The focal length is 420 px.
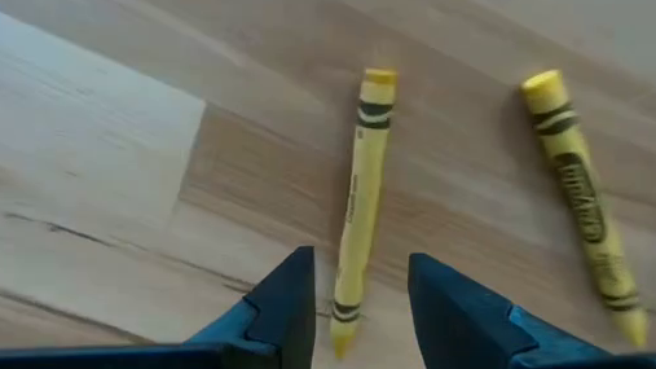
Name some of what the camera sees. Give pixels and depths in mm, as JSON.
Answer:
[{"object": "thin yellow wax crayon", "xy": [357, 209], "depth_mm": 119}]

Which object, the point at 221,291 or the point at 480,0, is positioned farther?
the point at 221,291

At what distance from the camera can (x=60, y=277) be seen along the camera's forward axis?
14.0 cm

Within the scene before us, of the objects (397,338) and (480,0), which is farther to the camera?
(397,338)

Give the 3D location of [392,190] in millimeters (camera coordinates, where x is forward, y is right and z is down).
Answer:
(120, 19, 2)

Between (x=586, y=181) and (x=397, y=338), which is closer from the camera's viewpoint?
(x=586, y=181)

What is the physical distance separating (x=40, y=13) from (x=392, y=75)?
0.305 feet

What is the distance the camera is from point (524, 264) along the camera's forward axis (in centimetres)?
12.7

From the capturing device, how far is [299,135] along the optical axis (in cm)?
11.7

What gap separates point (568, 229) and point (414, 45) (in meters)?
0.070

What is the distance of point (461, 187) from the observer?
0.119m

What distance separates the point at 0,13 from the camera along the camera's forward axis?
0.111 metres

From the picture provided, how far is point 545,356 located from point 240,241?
0.094 metres

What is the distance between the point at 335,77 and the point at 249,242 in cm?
5.7

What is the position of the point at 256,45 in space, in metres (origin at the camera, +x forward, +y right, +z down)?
(0.110, -0.018, -0.036)

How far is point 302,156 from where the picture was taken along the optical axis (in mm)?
119

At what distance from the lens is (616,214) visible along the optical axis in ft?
0.390

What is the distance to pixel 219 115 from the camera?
11.7 cm
